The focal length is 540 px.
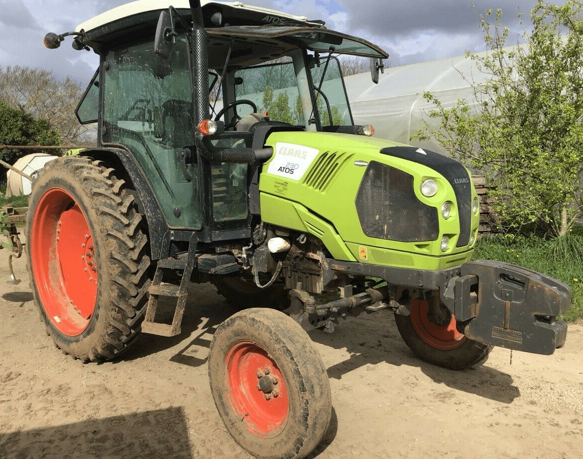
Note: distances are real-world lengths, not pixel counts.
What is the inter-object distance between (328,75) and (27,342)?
357cm

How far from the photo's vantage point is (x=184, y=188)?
3.88 metres

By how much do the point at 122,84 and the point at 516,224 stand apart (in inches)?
210

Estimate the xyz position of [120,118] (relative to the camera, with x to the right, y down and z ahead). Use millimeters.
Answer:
(-1400, -911, 4390)

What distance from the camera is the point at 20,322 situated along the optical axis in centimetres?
539

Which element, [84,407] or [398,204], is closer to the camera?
[398,204]

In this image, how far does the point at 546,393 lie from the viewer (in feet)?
12.5

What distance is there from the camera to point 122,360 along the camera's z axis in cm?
439

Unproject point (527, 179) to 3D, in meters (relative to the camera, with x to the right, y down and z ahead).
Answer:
(3.02, -0.64, 6.88)

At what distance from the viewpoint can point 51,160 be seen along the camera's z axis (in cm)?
456

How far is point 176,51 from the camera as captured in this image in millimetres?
3742

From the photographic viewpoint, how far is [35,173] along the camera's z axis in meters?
5.14

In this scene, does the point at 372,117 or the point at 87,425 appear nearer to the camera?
the point at 87,425

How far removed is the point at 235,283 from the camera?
207 inches

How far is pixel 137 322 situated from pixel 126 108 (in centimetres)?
170

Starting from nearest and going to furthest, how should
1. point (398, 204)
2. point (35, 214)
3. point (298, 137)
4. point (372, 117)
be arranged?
point (398, 204), point (298, 137), point (35, 214), point (372, 117)

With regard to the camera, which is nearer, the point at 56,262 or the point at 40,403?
the point at 40,403

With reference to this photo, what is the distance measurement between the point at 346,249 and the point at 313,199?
380mm

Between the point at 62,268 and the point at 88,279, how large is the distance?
1.15ft

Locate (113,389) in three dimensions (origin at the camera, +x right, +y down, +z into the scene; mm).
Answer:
(-1289, 1160, 3898)

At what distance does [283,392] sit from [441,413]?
45.3 inches

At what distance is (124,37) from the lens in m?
4.21

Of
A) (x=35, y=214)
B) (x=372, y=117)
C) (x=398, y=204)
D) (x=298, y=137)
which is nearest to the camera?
(x=398, y=204)
